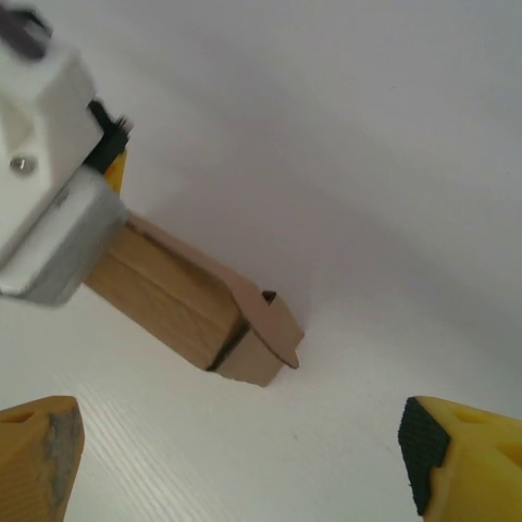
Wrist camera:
How much reach is still needed along the approach axis to get level with the box at 173,291? It may not be in the frame, in which case answer 'None'. Answer: Approx. 7.5 cm.
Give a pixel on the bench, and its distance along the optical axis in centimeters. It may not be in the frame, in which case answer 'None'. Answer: None
